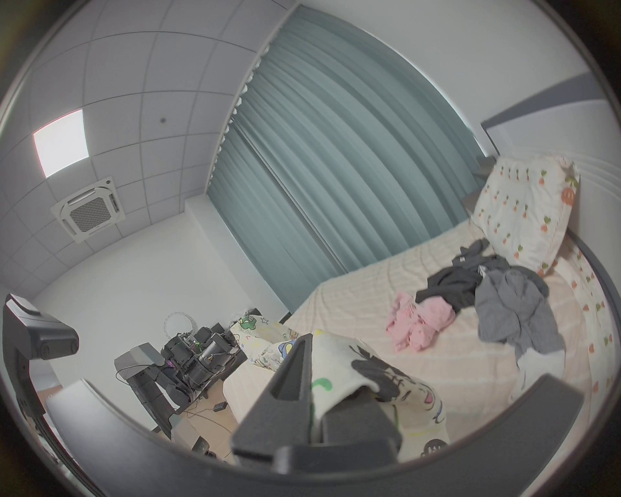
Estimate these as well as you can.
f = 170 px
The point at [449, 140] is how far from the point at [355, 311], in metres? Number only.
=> 1.423
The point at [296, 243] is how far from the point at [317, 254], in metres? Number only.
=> 0.321
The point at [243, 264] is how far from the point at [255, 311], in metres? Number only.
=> 0.858
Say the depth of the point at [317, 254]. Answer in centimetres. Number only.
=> 202.6
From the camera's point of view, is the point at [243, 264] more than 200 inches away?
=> Nope.
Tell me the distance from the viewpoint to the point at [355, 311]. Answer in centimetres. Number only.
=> 94.0
